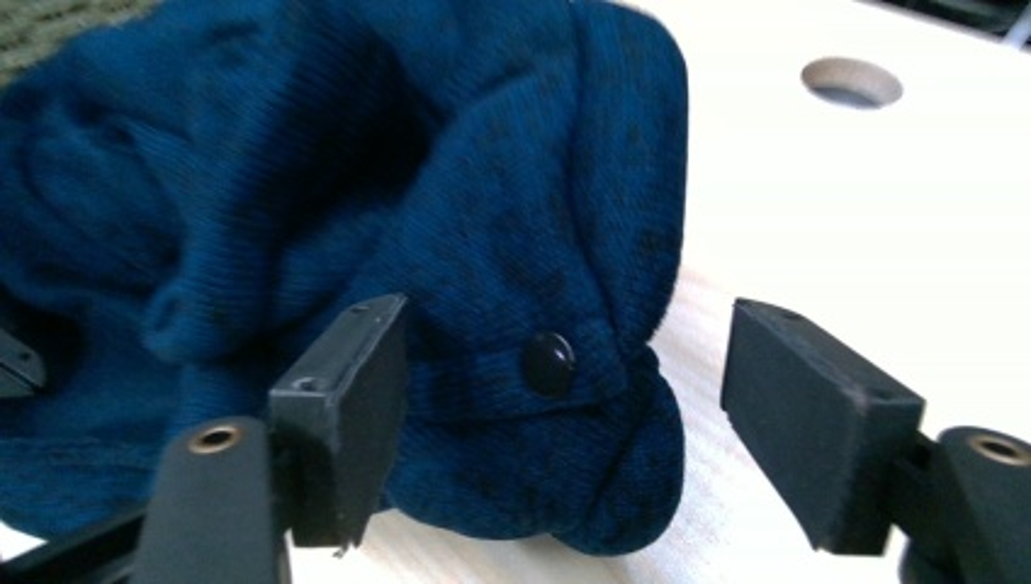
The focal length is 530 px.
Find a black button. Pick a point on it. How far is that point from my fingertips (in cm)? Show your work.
Where the fingertips would meet: at (556, 322), depth ≈ 11.2 cm
Black button: at (548, 361), depth ≈ 11.7 cm
Forward = object depth - fingertip depth = 11.7 - 11.2 = 0.5 cm
Right of the fingertips ≈ -0.1 cm
Down from the fingertips ≈ 0.9 cm
Straight-line distance = sqrt(forward^2 + right^2 + down^2) = sqrt(0.5^2 + (-0.1)^2 + 0.9^2) = 1.0 cm
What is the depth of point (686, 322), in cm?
19.8
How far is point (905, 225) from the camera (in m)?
0.220
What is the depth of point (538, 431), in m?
0.123
